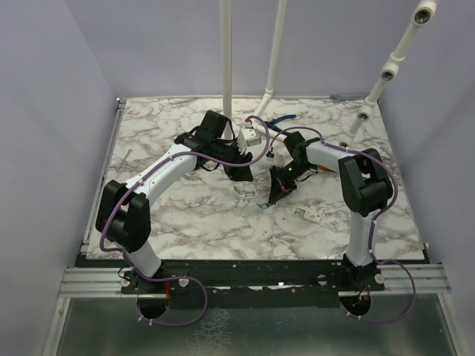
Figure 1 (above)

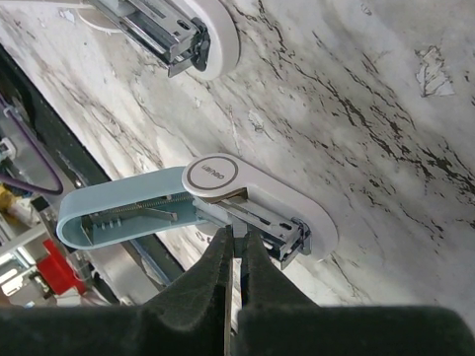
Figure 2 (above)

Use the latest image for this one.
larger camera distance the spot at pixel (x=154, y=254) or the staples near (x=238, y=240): The spot at pixel (x=154, y=254).
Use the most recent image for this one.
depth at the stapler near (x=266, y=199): 6 inches.
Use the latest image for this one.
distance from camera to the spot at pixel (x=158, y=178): 6 inches.
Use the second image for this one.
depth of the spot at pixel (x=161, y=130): 8 inches.
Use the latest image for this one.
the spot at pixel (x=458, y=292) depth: 4 inches.
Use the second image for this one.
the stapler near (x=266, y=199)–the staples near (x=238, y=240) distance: 1 inch.
